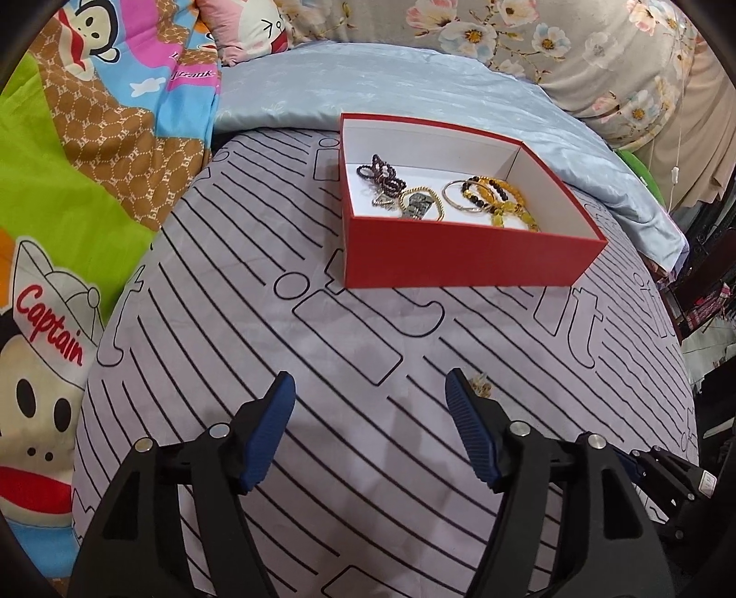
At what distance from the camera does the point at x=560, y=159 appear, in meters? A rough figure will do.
around 0.37 m
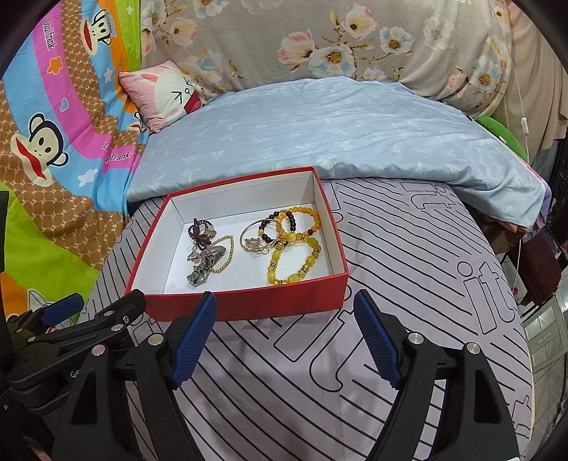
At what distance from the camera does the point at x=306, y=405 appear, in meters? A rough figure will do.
around 0.16 m
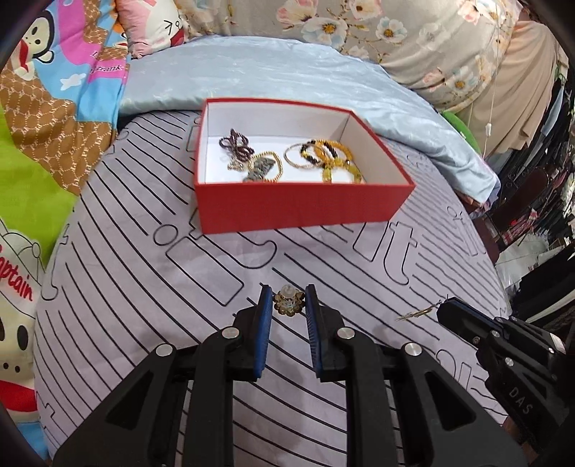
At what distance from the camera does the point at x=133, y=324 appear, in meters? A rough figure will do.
around 0.14 m
